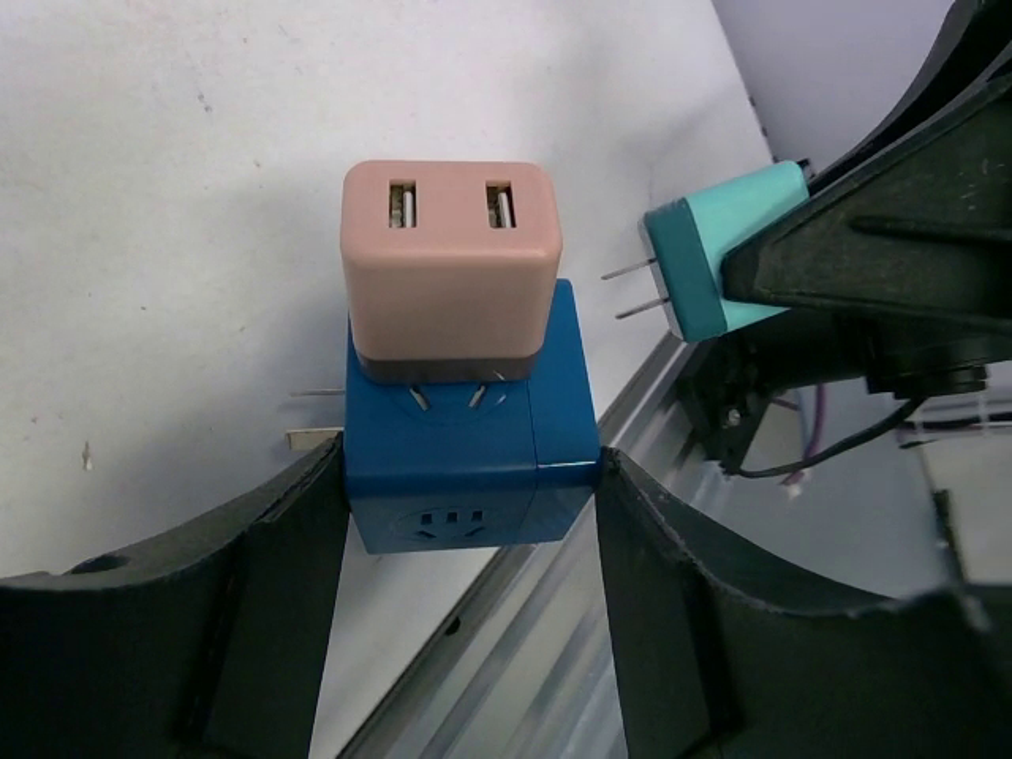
If the picture were mirrored horizontally, on which side of the teal charger at x=693, y=230 would the pink charger at x=451, y=244 show up, right or left?
Answer: right
If this image were projected onto a thin screen and watched from behind the screen, would the blue cube socket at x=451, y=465 appear to the right or left of the teal charger at x=693, y=230?
Answer: right
With +z pointing forward from the camera, does the pink charger at x=451, y=244 have the lesser z coordinate compared with the teal charger at x=693, y=230?
Answer: yes
Were the two exactly the same model, which would appear tinier in this gripper's view, the teal charger at x=693, y=230 or the pink charger at x=451, y=244?
Answer: the teal charger
